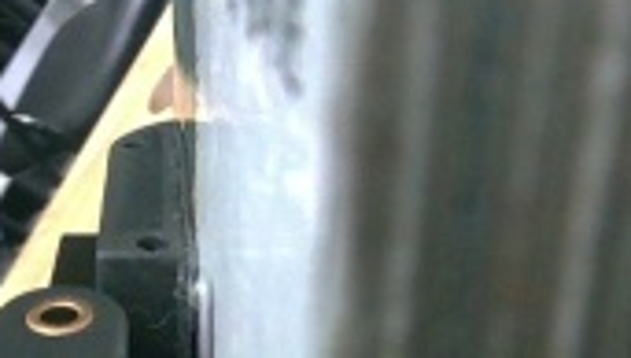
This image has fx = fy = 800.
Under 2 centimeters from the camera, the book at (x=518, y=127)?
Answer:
No
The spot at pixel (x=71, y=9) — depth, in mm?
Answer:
1923 millimeters
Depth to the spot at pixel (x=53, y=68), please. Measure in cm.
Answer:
139.1 centimeters
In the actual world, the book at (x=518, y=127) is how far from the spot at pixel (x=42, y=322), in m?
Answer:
0.053 meters
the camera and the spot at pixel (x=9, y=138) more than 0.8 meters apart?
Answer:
Yes
